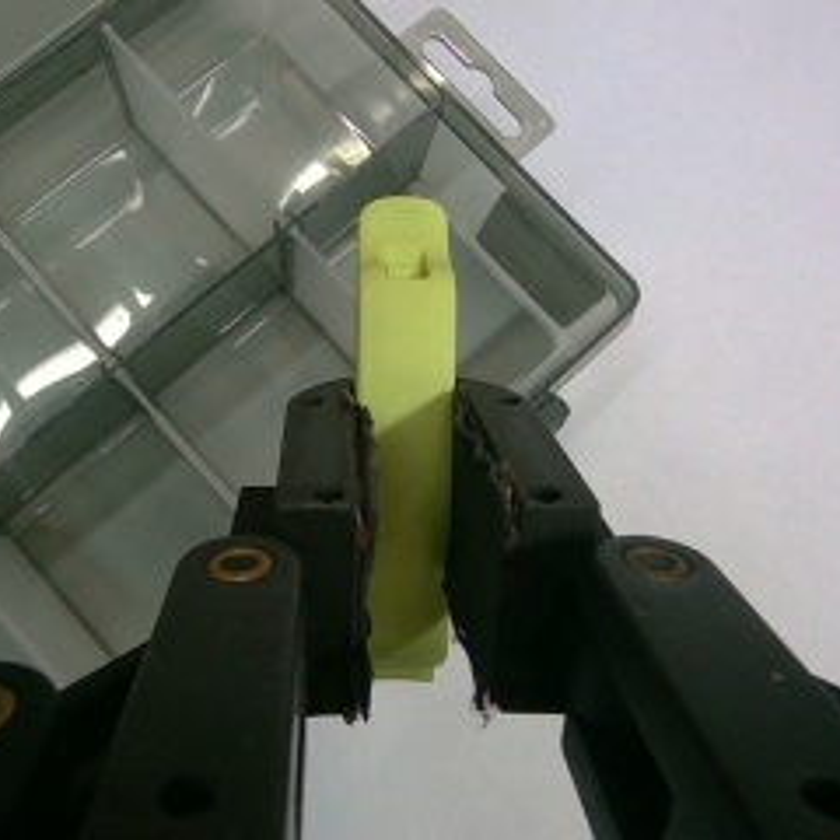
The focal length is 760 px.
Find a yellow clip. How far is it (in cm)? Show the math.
Pixel: (407, 281)
Endpoints: (406, 197), (406, 677)
Size in the image = 677 − 197 = 480 px
True size ≈ 5.8 cm
Depth = focal length × true size / size in the image = 760 × 5.8 / 480 = 9.2 cm
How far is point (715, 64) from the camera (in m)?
0.223
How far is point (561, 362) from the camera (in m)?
0.167
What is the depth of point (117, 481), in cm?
19.3
